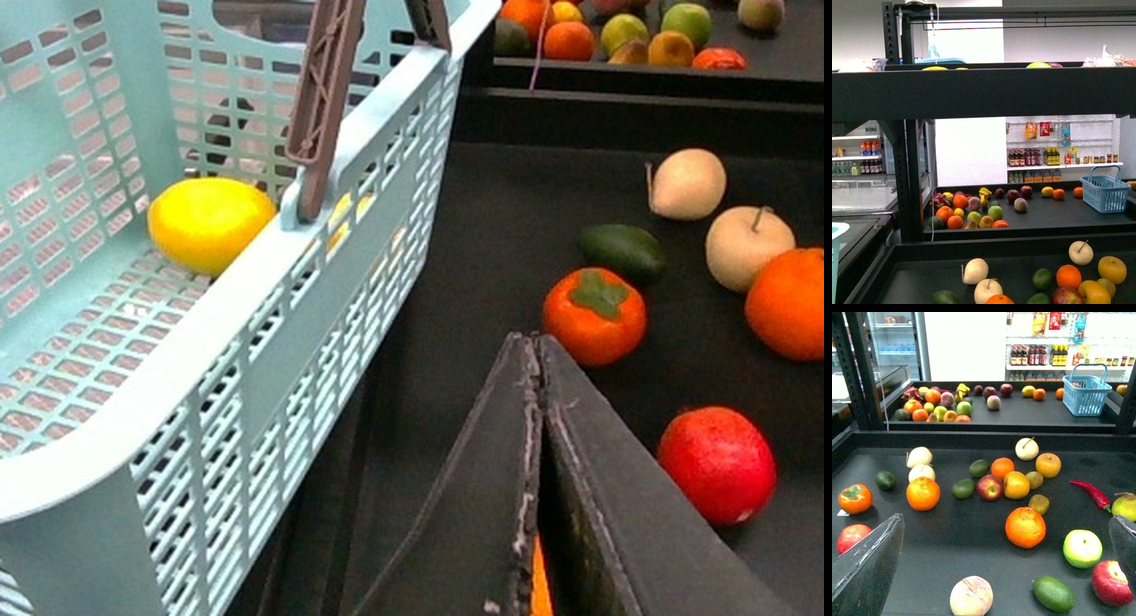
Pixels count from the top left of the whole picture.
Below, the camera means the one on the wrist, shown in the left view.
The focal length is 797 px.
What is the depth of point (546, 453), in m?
0.081
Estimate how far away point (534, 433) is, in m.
0.079
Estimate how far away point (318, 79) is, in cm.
24.8
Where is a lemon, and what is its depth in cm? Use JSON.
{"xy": [211, 221], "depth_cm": 49.1}
